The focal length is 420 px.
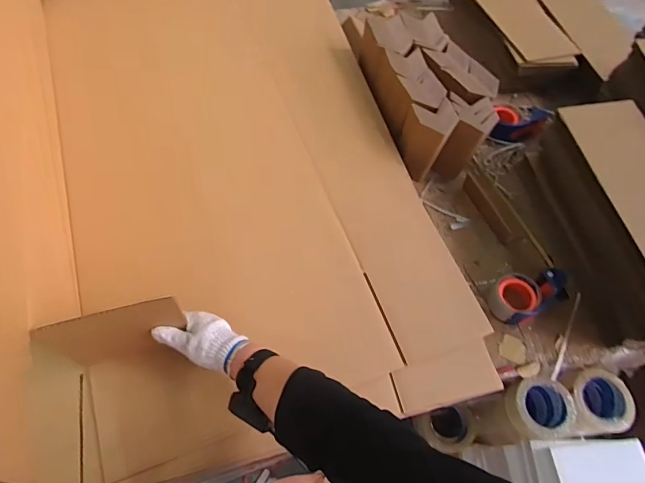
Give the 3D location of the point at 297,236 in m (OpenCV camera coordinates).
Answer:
(-0.053, -0.009, 0.872)

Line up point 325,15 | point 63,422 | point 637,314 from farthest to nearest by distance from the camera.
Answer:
point 325,15
point 637,314
point 63,422

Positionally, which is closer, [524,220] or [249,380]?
[249,380]

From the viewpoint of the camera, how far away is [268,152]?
2.852ft

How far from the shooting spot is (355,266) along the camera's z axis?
2.648 ft

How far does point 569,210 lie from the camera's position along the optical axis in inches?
38.75

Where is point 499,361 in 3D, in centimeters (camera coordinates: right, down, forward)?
(35.3, 24.1, 84.8)

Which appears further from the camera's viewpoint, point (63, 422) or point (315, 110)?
point (315, 110)

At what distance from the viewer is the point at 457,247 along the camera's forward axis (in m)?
0.981

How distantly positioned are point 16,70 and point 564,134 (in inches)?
47.48

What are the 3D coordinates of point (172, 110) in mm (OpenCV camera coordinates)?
(-314, -273, 872)

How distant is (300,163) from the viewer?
0.865m

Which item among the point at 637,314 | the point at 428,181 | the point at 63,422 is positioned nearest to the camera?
the point at 63,422

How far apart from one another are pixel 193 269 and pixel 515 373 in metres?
0.689

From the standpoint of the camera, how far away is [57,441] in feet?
1.997

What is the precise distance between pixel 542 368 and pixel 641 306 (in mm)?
216

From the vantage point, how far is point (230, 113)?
86.7cm

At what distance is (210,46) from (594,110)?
1.067m

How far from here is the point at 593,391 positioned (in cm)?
93.8

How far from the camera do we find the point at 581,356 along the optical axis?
2.933 ft

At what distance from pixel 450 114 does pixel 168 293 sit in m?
0.726

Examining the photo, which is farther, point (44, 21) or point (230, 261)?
point (44, 21)

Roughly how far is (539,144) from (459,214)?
27.0cm
